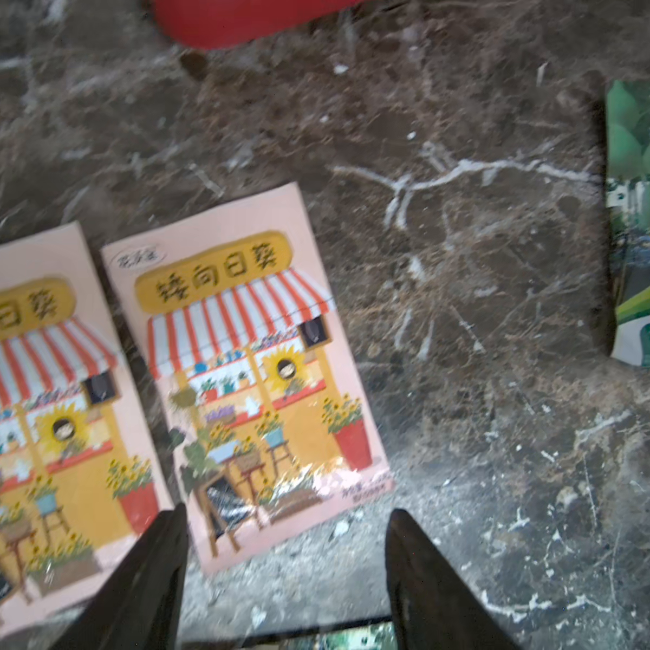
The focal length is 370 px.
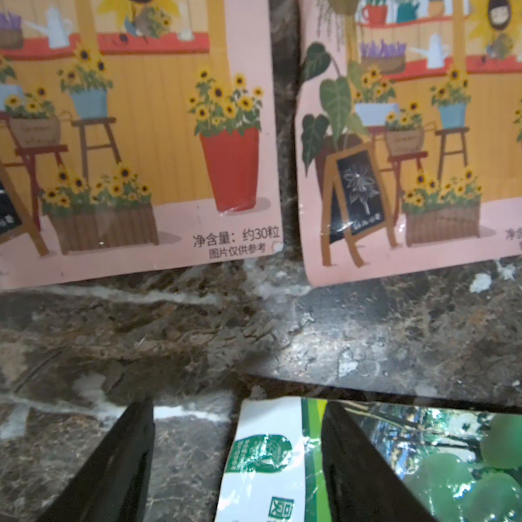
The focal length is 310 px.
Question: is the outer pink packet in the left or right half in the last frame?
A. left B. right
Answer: B

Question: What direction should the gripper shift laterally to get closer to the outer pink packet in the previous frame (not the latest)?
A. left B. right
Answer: A

